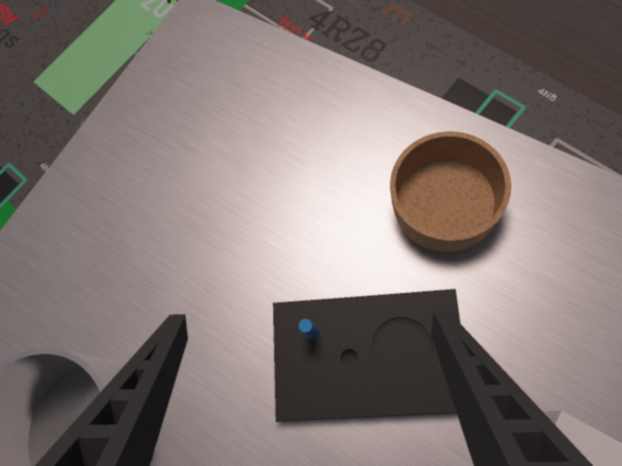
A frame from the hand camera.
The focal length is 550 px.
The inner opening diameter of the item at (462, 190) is 6 cm.
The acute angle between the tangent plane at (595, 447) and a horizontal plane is 0°.
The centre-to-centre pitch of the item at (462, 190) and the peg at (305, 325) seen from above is 12 cm.
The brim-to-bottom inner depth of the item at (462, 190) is 3 cm.
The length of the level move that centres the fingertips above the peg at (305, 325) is 4 cm.
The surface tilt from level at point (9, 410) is 89°.
